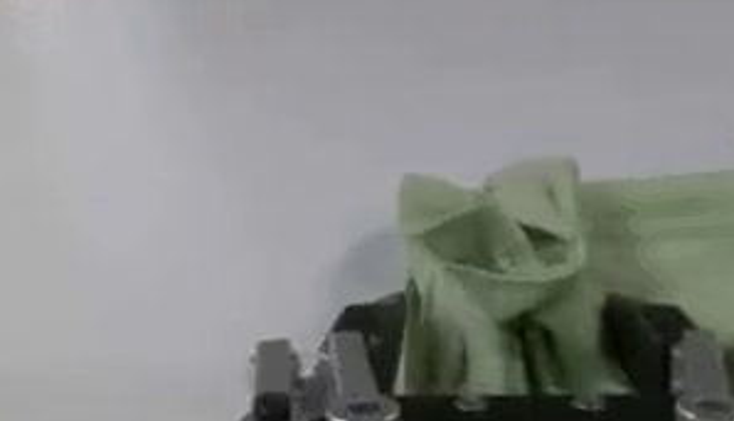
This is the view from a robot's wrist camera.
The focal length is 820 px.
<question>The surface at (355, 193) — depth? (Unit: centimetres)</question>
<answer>About 31.2 centimetres.</answer>
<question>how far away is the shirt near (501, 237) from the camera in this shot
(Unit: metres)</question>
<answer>About 0.264 metres.</answer>
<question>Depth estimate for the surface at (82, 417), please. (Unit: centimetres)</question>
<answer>About 23.8 centimetres.</answer>
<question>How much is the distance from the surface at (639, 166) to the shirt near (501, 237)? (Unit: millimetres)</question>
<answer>About 70 millimetres.</answer>
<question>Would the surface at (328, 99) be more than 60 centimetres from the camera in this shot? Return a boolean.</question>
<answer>False</answer>
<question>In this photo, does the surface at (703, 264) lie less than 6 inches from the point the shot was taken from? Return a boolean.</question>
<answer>False</answer>
